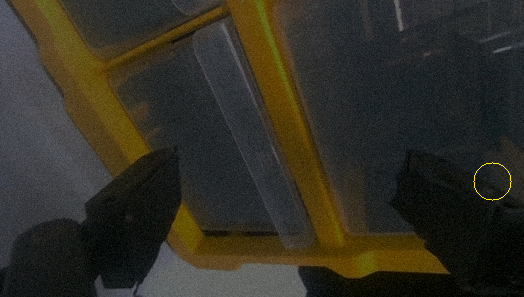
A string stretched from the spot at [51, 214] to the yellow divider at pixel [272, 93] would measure 124 mm.
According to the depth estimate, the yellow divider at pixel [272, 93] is 105 mm from the camera.
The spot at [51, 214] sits 132 mm from the camera.
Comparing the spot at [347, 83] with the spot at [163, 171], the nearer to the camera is the spot at [163, 171].
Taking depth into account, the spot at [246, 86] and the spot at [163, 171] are 47 mm apart.
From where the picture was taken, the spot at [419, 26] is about 88 mm away.
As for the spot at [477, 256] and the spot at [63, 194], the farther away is the spot at [63, 194].
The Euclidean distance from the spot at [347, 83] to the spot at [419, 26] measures 28 mm.
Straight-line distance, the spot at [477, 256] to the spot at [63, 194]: 171 mm.
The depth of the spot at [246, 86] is 106 mm.
